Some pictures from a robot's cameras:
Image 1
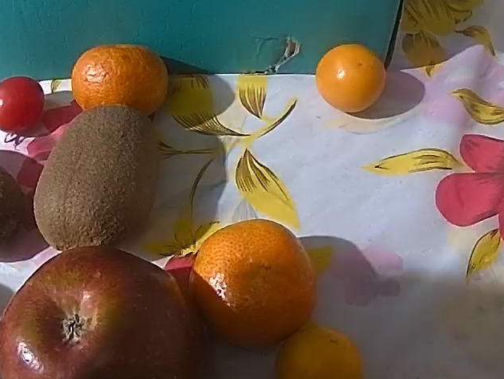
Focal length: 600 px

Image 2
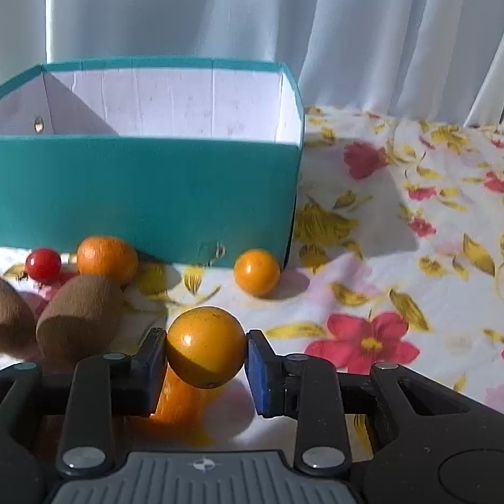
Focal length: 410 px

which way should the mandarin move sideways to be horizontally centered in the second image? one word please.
right
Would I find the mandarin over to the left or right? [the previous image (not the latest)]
right
